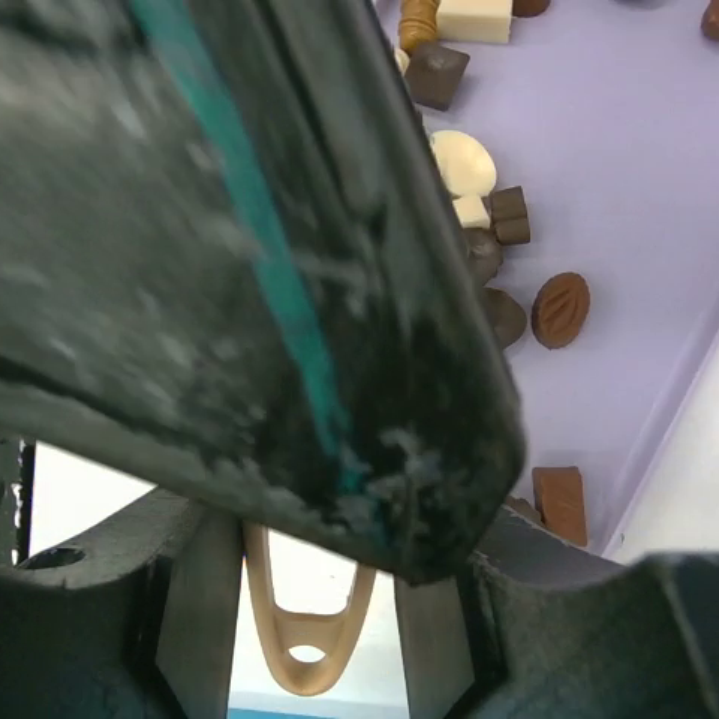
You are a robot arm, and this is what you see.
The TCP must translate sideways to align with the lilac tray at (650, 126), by 0.158m right.
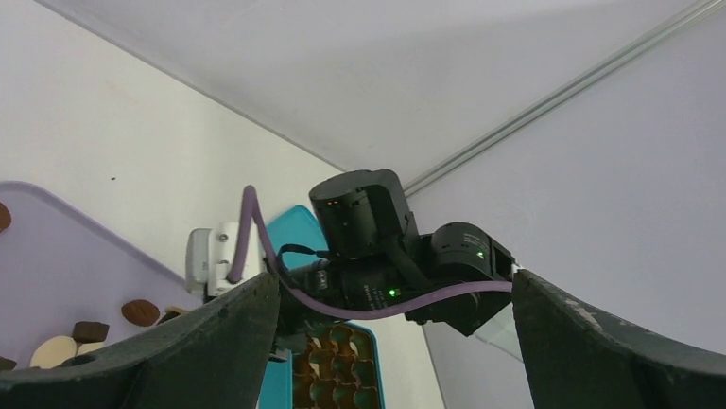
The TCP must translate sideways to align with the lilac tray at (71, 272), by 0.327m left.
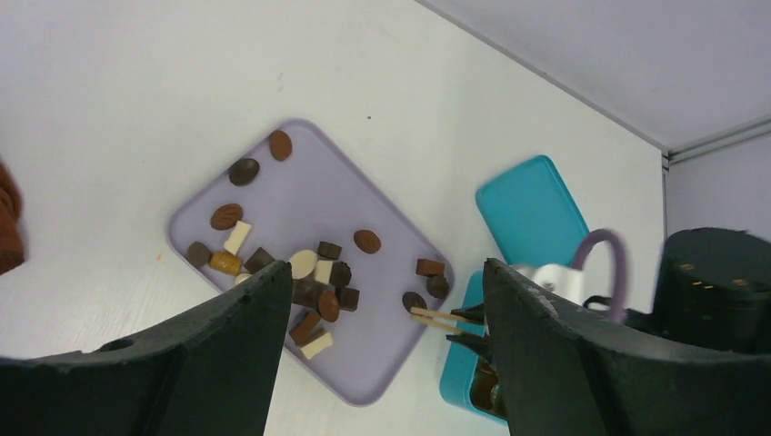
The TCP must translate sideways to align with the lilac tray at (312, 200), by 0.092m left.
